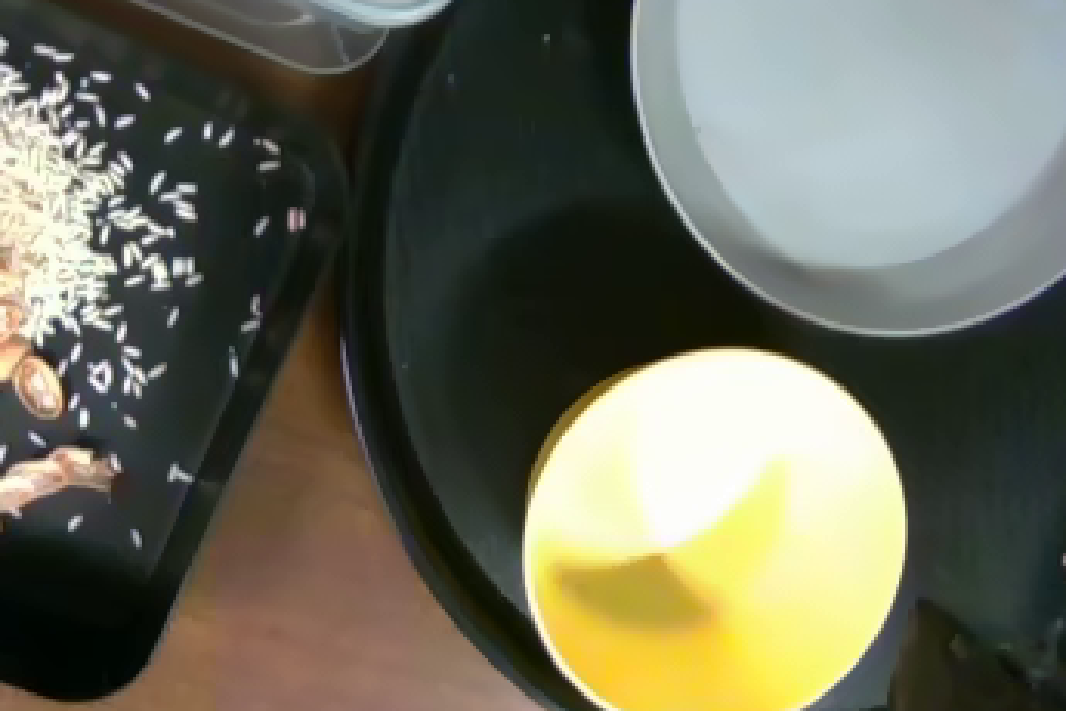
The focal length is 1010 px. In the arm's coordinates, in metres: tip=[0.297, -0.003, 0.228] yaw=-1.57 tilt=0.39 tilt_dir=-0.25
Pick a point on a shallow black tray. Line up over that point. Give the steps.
Shallow black tray: pixel (91, 579)
Going straight down, the gripper lands at: (342, 350)
Offset right in the image ≈ -0.081 m
Offset up in the image ≈ -0.077 m
Image right, in the arm's axes = (cos(yaw), sin(yaw)) = (cos(-1.57), sin(-1.57)) = (0.001, -1.000)
Image up, in the arm's axes = (-sin(yaw), cos(yaw)) = (1.000, 0.001)
Move = offset right × image right + offset up × image up = -0.081 × (0.001, -1.000) + (-0.077) × (1.000, 0.001) = (-0.077, 0.081) m
Target = tip + move = (0.297, -0.003) + (-0.077, 0.081) = (0.220, 0.078) m
Distance to move = √((-0.077)² + 0.081²) = 0.112 m
Lined up before moving (within 0.02 m)? 0.112 ≥ 0.02, so no
